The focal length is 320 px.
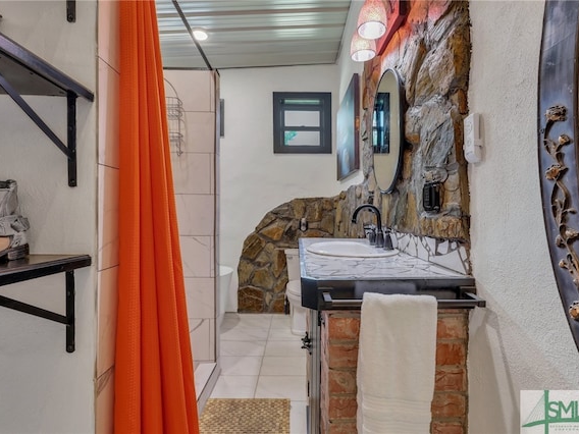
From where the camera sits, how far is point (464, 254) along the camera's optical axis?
1.05 metres

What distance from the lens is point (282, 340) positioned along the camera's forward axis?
2869mm

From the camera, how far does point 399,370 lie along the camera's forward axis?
2.90ft

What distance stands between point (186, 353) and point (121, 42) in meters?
0.92

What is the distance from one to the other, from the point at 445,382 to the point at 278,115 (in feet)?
10.7

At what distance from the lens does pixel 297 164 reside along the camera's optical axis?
3.73m

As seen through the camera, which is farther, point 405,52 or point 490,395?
point 405,52

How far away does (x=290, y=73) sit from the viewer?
148 inches

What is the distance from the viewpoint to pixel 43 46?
0.81 m

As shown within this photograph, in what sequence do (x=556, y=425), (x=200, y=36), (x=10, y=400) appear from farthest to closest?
1. (x=200, y=36)
2. (x=10, y=400)
3. (x=556, y=425)

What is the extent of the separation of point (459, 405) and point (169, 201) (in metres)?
1.09

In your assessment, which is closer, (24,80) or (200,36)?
(24,80)

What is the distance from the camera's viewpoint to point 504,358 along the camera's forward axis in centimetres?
84

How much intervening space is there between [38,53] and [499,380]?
145 centimetres

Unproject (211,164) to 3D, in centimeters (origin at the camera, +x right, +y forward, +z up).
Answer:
(-53, 223, 36)

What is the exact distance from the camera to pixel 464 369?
99 centimetres

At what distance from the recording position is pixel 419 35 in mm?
1389

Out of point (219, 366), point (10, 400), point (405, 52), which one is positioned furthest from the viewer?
point (219, 366)

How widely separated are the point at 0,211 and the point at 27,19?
475 millimetres

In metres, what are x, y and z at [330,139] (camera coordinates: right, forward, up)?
(0.48, 3.75, 0.90)

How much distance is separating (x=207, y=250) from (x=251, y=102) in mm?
2151

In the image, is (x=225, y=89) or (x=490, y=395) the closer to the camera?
(x=490, y=395)

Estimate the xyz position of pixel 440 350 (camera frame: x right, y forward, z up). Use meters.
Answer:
(0.47, 0.99, -0.41)
